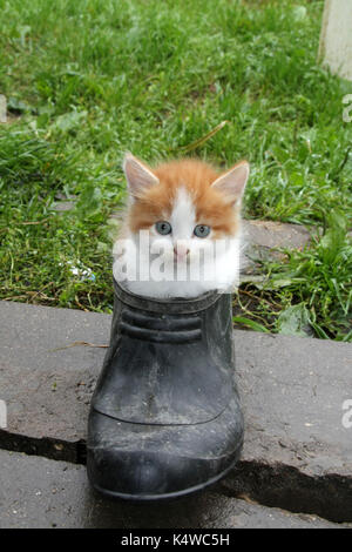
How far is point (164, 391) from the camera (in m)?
0.824
